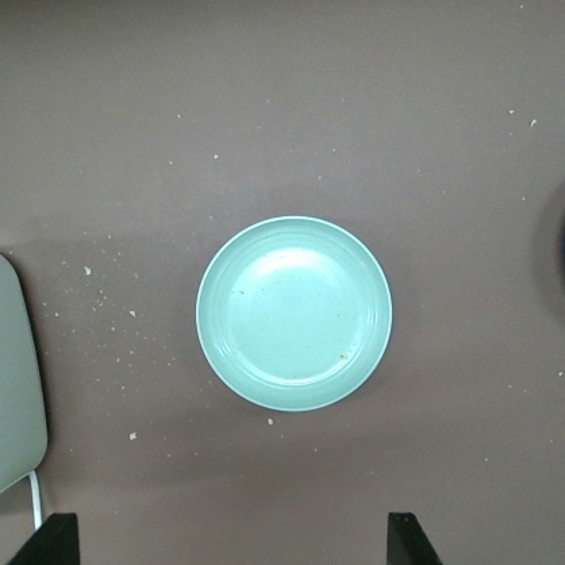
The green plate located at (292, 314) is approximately 19.9cm in width.
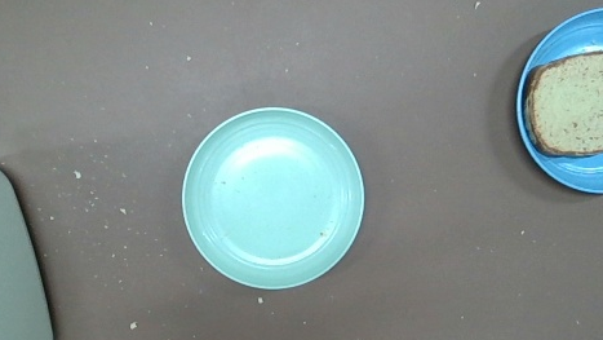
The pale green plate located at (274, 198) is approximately 20.0cm in width.
